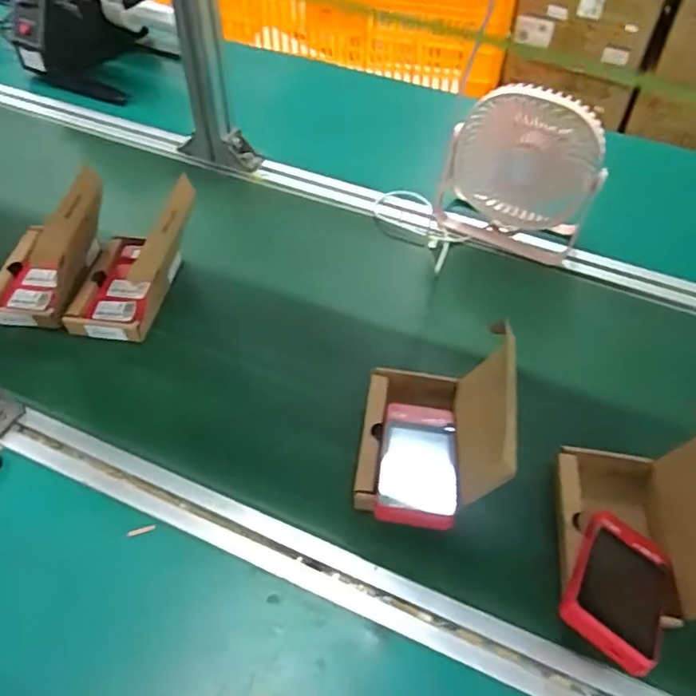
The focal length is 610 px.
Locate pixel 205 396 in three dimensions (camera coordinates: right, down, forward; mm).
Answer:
(-143, 48, 612)

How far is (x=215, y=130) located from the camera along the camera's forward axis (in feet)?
2.712

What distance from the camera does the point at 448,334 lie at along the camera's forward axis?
662 mm

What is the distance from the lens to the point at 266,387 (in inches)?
24.33

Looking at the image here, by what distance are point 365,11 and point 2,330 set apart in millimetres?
999

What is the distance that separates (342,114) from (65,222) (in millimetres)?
522

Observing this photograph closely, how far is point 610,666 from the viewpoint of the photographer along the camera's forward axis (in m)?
0.450

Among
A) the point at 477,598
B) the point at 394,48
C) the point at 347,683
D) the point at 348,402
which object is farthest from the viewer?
the point at 394,48

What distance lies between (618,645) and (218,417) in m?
0.382

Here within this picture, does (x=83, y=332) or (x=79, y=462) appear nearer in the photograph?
(x=79, y=462)

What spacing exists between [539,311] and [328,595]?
394 millimetres

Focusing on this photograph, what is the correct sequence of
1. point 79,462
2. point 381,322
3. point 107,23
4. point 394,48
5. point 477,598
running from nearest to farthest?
point 477,598
point 79,462
point 381,322
point 107,23
point 394,48

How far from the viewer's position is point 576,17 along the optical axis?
1.427 meters

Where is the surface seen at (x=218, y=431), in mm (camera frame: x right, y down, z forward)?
(-124, 80, 584)

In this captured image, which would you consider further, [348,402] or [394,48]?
[394,48]

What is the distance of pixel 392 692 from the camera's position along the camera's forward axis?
42.8 cm

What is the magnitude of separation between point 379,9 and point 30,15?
0.667 m

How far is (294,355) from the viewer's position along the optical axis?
643 mm

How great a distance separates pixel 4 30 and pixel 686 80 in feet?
4.779

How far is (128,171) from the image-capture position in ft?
2.845

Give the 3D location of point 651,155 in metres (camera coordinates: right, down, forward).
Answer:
(0.458, -0.291, 0.921)

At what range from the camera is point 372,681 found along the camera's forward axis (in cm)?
43.3

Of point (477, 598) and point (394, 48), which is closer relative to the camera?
point (477, 598)
